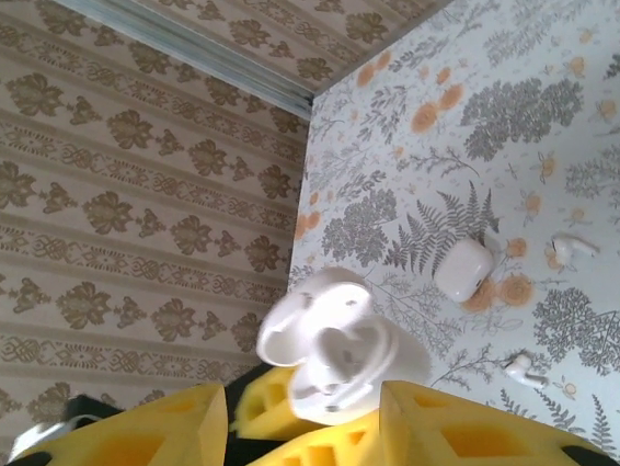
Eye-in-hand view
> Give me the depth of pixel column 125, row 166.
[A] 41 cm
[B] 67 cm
[B]
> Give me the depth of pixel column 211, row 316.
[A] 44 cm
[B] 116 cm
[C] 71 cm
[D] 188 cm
[C]
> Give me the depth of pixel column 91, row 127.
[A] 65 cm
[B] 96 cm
[A]
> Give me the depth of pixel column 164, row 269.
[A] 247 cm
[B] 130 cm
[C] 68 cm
[C]
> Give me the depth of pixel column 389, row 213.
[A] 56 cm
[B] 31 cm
[A]
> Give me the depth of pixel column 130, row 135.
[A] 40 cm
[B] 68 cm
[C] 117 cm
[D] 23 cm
[B]
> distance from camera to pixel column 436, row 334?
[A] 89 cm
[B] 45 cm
[B]
